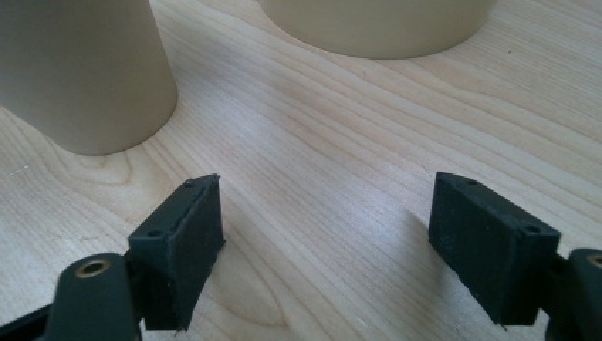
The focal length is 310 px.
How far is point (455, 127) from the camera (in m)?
0.127
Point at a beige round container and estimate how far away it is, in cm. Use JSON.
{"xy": [371, 29], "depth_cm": 13.4}
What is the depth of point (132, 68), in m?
0.101
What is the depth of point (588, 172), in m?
0.116
